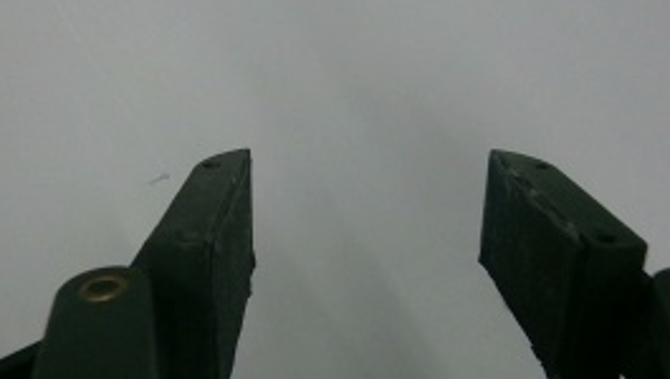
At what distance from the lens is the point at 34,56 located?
6.86 inches

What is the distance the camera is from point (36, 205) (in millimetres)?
162

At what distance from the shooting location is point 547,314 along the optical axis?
81 millimetres

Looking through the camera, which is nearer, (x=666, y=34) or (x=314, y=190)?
(x=314, y=190)

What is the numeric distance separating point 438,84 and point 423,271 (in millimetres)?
63

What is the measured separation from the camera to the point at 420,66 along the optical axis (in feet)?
0.610

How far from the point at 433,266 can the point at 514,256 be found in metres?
0.078

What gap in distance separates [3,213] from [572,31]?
19.7 cm

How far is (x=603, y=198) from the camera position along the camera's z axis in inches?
7.06

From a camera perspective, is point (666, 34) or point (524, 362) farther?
point (666, 34)

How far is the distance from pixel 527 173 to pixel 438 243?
0.267 ft

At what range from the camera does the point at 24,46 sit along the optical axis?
6.87 inches

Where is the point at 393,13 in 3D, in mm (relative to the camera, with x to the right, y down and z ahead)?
(20, -62, 191)

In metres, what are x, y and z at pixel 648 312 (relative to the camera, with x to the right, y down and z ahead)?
(0.039, 0.015, 0.070)

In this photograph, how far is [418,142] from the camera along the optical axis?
0.586 feet

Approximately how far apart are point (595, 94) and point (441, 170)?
63mm

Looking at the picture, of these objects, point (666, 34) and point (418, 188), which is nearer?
point (418, 188)

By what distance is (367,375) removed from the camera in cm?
15.8

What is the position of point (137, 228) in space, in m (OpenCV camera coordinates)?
(-0.059, 0.012, 0.163)

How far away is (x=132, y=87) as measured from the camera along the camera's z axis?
0.175 metres

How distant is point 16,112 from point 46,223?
38 millimetres
